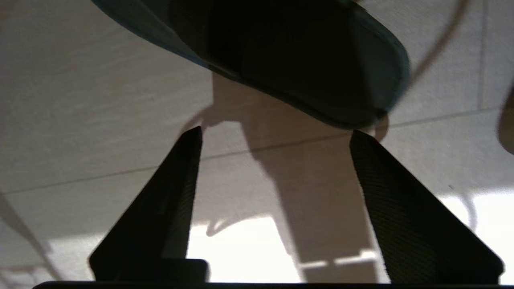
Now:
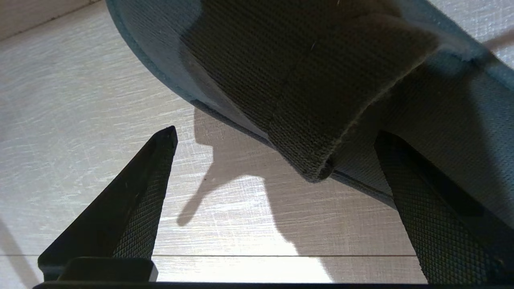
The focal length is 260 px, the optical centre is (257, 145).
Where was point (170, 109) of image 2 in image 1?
[118, 47]
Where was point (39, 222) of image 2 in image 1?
[16, 160]
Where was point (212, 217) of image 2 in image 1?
[160, 133]
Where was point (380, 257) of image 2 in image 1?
[282, 148]
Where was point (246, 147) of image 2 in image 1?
[179, 72]
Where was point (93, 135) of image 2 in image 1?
[57, 75]
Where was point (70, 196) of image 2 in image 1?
[42, 132]
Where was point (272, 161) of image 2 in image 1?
[199, 81]
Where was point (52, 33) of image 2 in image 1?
out of view
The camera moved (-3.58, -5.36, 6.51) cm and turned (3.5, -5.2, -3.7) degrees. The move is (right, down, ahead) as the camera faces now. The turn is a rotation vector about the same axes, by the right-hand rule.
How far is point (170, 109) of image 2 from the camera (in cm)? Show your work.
In image 1: (118, 47)
Lens distortion: small
Corrected for the turn = (118, 47) rotated by (-3.5, 5.2, 3.7) degrees = (155, 61)
Disparity in y = 61 - 109 = -48 px
Pixels from centre = 61 - 145 = -84 px
Depth = (focal length * move down - pixels from centre * move ahead) / disparity = (260 * (-5.36) - (-84) * 6.51) / (-48) = (-1393.6 - (-546.84)) / (-48) = -846.76 / (-48) = 17.6 cm
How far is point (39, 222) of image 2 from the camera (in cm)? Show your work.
In image 1: (16, 160)
Lens distortion: small
Corrected for the turn = (16, 160) rotated by (-3.5, 5.2, 3.7) degrees = (55, 161)
Disparity in y = 161 - 222 = -61 px
Pixels from centre = 161 - 145 = 16 px
Depth = (focal length * move down - pixels from centre * move ahead) / disparity = (260 * (-5.36) - 16 * 6.51) / (-61) = (-1393.6 - 104.16) / (-61) = -1497.76 / (-61) = 24.6 cm
